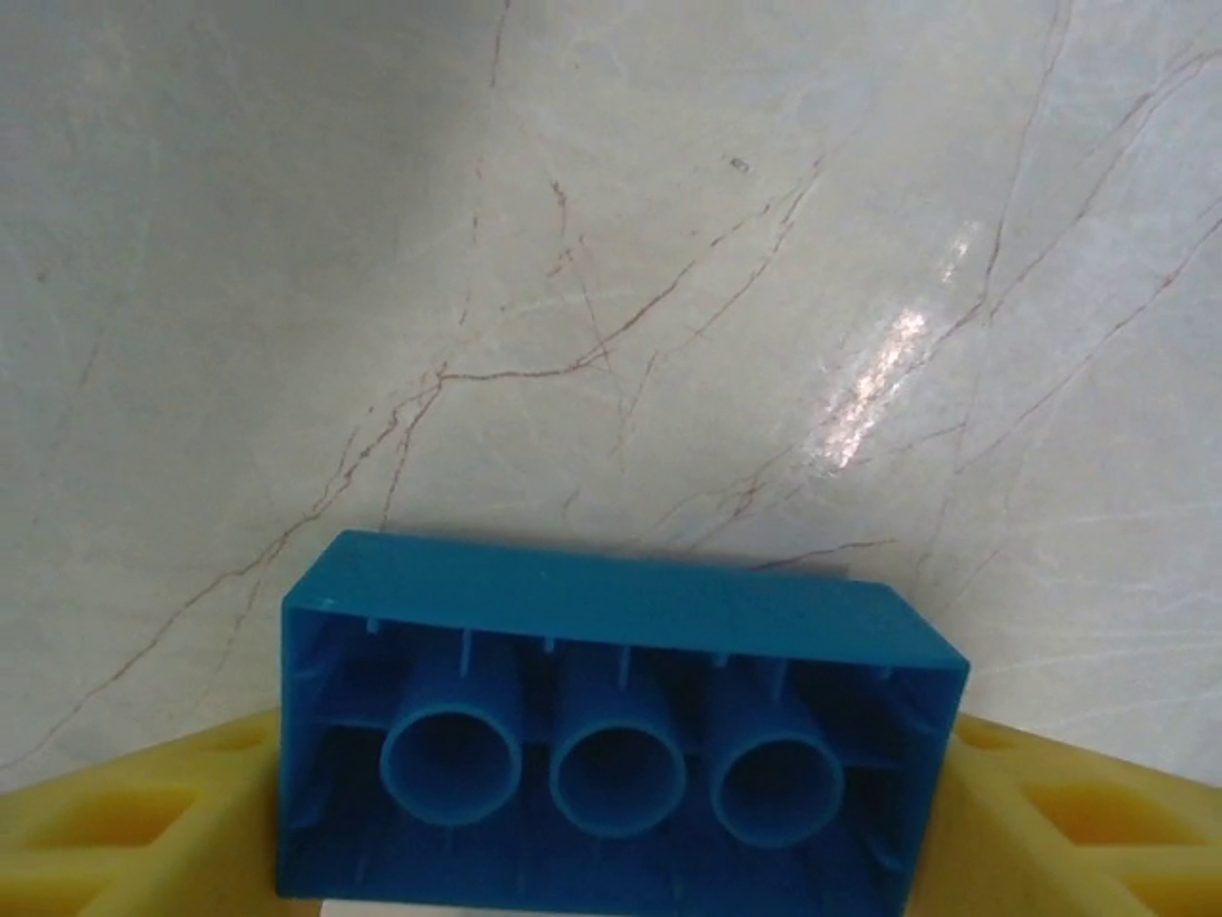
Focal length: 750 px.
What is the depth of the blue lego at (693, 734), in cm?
7.3
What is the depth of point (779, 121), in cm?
8.0
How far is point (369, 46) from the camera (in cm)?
7.5
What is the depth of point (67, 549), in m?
0.086
